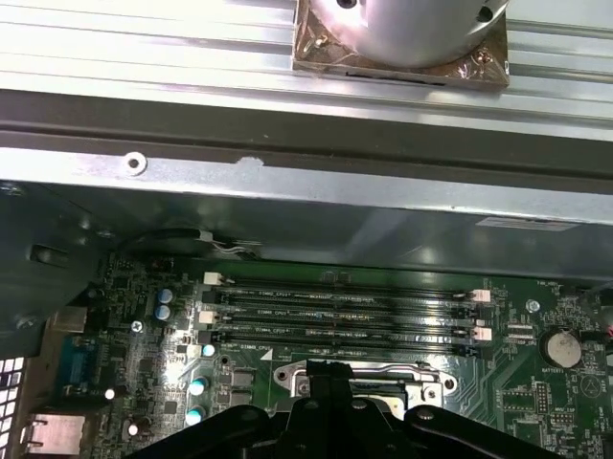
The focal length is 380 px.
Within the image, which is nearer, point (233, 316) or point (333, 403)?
point (333, 403)

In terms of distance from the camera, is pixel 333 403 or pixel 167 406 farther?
pixel 167 406

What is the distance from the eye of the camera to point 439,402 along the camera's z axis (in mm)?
207

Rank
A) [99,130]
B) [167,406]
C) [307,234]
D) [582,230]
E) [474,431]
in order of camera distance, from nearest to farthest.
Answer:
[99,130] < [474,431] < [582,230] < [307,234] < [167,406]

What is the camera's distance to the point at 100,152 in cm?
7.5

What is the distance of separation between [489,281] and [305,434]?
177mm

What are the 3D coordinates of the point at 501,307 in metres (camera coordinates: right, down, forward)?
(0.118, 0.043, 0.226)

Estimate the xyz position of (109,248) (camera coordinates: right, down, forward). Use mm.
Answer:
(-101, 7, 194)

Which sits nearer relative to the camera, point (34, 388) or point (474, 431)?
point (474, 431)

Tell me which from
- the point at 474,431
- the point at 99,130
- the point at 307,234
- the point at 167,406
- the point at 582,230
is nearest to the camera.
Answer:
the point at 99,130

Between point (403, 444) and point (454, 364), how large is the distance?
0.471 feet

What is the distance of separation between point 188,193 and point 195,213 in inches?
2.99

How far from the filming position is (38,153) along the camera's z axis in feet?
0.24

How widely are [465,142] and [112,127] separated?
7.2cm

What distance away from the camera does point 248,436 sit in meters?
0.10

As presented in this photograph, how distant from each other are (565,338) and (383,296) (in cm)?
10.8

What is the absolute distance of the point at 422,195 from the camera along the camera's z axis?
7.8cm

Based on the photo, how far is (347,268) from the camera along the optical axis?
220mm

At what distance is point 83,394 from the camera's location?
19.9 cm

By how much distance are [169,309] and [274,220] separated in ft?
0.32

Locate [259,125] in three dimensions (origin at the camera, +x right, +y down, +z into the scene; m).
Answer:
(-0.009, -0.022, 0.077)

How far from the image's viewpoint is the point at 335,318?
0.714 ft

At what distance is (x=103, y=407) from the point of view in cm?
19.3
